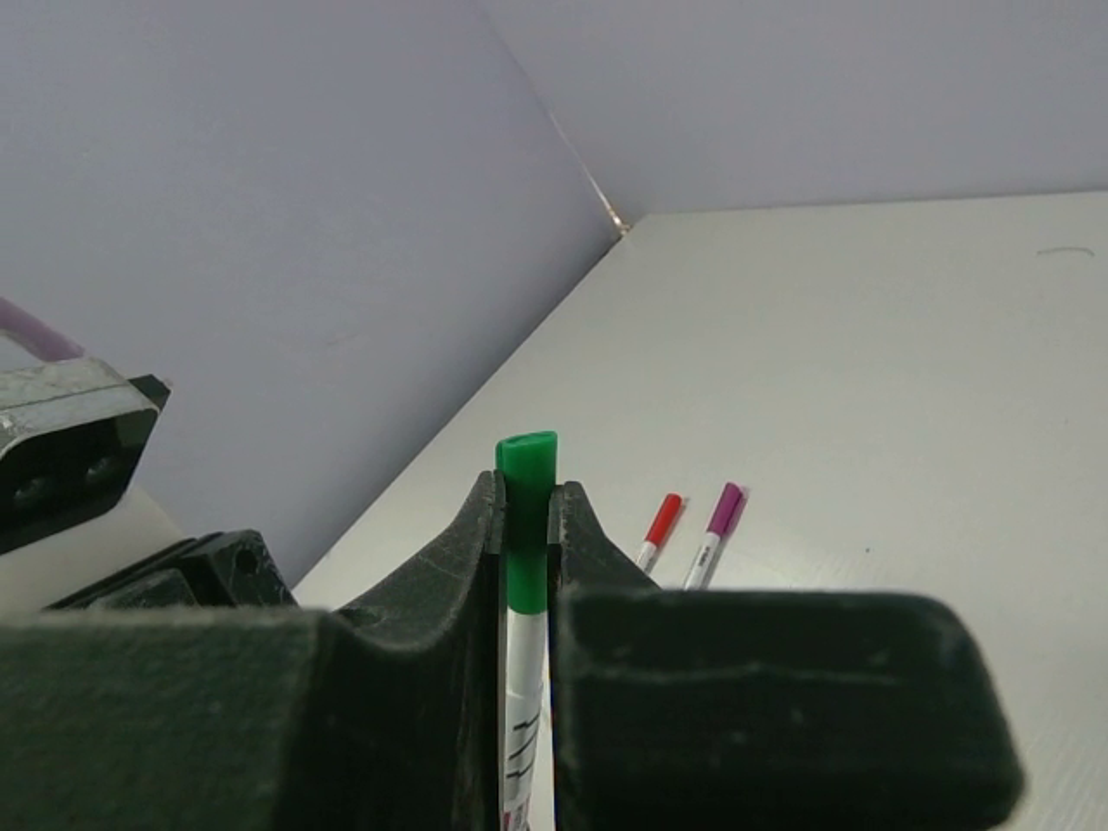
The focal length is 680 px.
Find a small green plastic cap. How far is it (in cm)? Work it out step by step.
Location: (525, 457)
Endpoints: (527, 435), (527, 613)
Span in pixels = 613 - 435 = 178 px
Physical span ≈ 3.5 cm
Distance from the camera = focal length · physical span / span in pixels = 680 · 3.5 / 178 = 13.4 cm
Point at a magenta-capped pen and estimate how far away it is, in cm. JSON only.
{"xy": [729, 509], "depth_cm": 46.1}
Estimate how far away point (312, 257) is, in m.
0.706
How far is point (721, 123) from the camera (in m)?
0.680
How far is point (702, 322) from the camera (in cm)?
64.5
